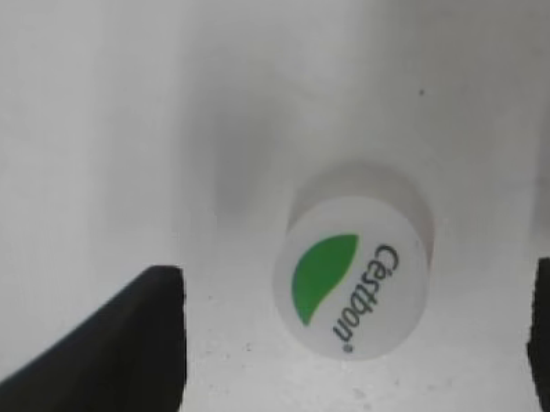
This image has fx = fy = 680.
lateral gap from the gripper to the cap near (x=353, y=277) (meters; count right as positive): -0.001
sensor-to-cap near (x=353, y=277) distance (meters): 0.132
